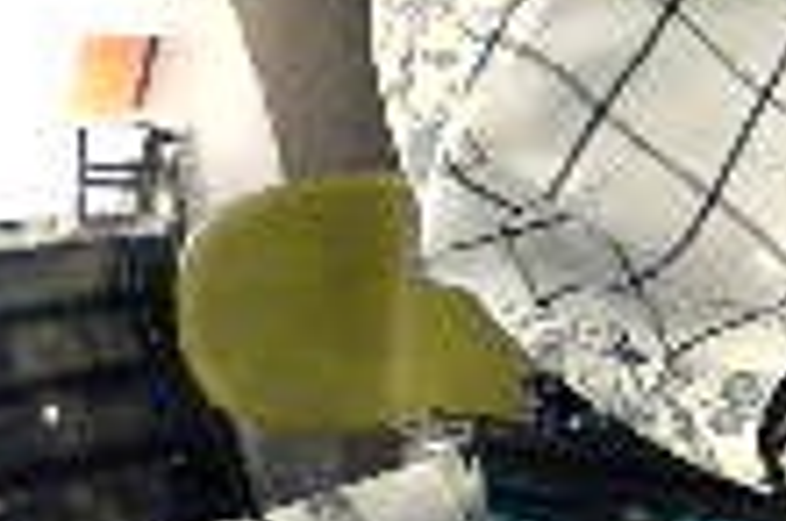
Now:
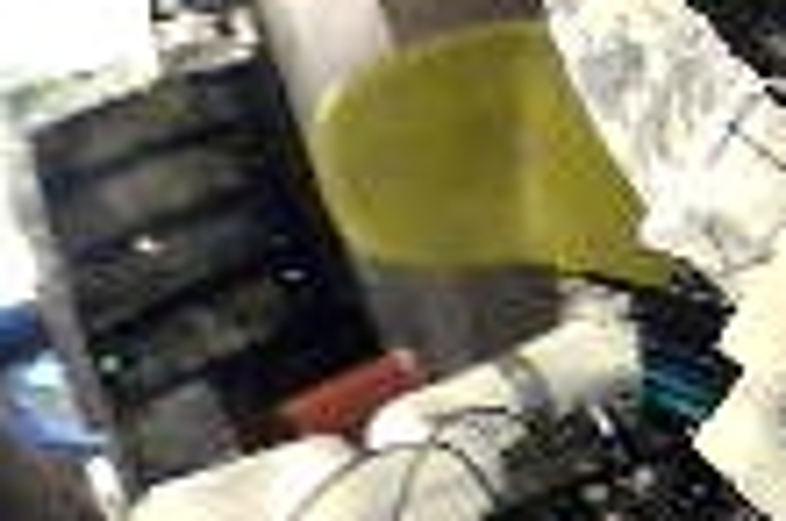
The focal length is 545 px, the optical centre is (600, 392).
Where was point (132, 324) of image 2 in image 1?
[10, 482]
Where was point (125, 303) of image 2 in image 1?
[7, 458]
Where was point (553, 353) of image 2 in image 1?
[382, 495]
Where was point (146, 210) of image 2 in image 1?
[44, 366]
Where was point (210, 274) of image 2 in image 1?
[96, 444]
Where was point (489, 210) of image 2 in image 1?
[355, 372]
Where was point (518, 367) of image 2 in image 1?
[334, 509]
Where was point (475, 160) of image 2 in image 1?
[341, 315]
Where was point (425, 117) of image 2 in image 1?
[290, 264]
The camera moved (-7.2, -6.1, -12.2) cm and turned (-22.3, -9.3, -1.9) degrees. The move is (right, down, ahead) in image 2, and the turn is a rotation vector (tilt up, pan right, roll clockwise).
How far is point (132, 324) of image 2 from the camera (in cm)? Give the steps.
In image 1: (10, 482)
Lens distortion: too large to triangulate
Depth: about 272.2 cm
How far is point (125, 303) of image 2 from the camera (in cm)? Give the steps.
In image 1: (7, 458)
Lens distortion: too large to triangulate
Depth: about 268.6 cm
